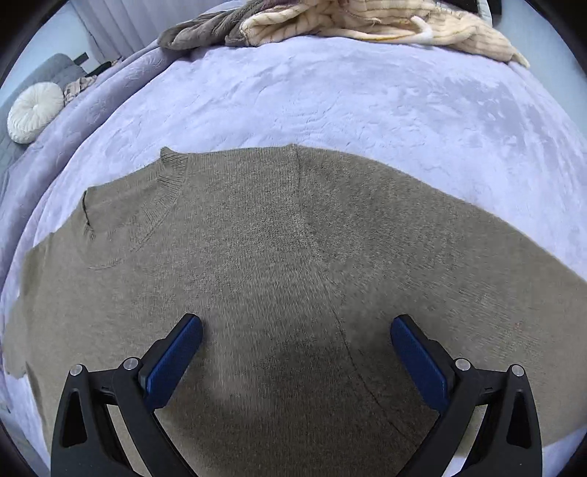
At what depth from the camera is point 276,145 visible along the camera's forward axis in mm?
141

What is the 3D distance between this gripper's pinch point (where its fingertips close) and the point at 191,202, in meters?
0.093

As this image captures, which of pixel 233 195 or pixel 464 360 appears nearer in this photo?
pixel 464 360

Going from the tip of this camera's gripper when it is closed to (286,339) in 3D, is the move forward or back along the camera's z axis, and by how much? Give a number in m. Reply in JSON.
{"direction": "back", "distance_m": 0.034}

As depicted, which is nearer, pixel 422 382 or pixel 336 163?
pixel 422 382

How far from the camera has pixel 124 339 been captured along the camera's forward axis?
0.349ft

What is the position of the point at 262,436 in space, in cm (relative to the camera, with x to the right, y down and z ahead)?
(-1.6, 9.1, 8.3)

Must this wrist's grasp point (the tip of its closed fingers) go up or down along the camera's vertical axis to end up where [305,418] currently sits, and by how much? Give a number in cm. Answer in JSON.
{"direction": "down", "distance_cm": 4.4}

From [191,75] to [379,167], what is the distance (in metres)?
0.317

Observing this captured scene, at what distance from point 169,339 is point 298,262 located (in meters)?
0.069

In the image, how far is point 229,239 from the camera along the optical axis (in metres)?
0.117

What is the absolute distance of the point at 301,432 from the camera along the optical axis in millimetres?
82

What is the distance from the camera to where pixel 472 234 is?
0.102 m

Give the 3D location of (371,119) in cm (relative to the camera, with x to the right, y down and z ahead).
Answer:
(5.5, -9.4, 13.7)

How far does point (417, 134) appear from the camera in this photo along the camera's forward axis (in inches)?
5.12

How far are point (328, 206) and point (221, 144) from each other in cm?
10.2

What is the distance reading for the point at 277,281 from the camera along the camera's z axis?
0.105 metres

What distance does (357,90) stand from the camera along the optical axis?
0.147m

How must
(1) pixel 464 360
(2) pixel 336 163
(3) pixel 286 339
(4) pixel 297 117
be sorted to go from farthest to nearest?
1. (4) pixel 297 117
2. (2) pixel 336 163
3. (3) pixel 286 339
4. (1) pixel 464 360

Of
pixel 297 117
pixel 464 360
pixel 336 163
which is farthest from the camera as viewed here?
pixel 297 117

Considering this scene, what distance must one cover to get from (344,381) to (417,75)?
25.7cm

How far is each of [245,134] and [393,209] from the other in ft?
0.381

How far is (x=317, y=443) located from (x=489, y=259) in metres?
0.135

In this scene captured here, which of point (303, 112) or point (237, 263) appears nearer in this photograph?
point (237, 263)

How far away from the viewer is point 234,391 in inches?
3.66

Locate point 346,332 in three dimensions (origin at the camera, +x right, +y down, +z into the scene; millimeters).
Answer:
(23, 37, 96)

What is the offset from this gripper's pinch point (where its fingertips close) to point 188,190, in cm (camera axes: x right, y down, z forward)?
(-7.1, -7.5, 0.5)
